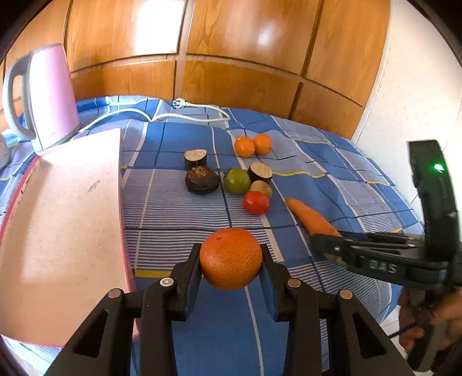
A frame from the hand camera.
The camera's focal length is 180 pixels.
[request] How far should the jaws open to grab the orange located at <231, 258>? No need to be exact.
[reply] Around 0.04 metres
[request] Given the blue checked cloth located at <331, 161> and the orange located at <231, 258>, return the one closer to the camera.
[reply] The orange
